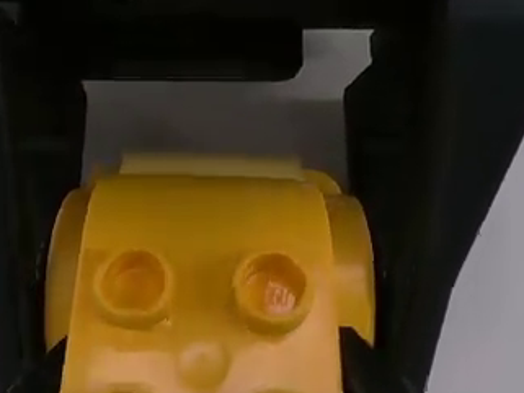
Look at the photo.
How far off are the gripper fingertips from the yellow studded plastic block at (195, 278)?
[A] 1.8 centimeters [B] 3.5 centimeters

[A] 1.8 centimeters

